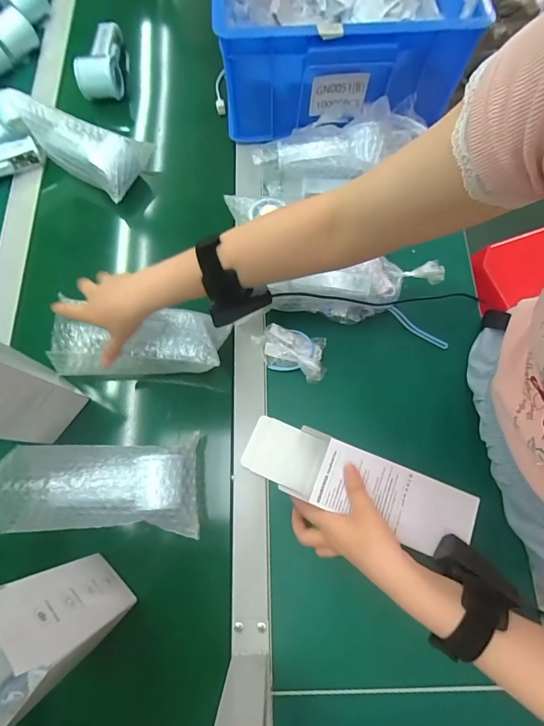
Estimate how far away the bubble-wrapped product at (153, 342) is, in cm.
47.1
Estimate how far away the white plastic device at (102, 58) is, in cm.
62.5
